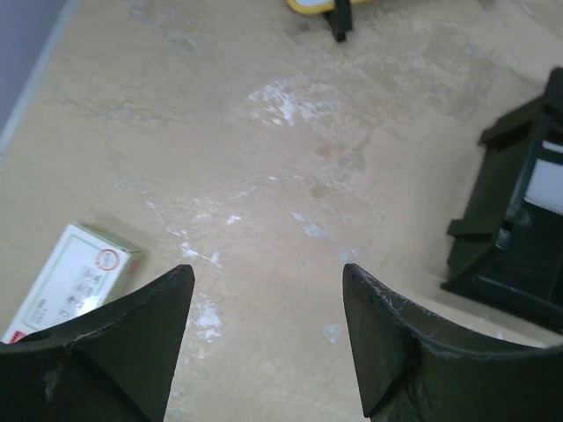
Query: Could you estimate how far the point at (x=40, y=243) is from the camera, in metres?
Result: About 0.303 metres from the camera.
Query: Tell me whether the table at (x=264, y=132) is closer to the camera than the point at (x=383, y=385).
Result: No
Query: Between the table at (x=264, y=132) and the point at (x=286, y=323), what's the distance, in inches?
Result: Looks like 6.8 inches.
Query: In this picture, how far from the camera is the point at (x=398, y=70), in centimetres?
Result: 32.2 centimetres from the camera.
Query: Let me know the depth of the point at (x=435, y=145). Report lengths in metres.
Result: The point at (x=435, y=145) sits about 0.318 metres away.
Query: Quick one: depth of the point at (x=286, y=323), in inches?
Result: Its depth is about 11.9 inches.
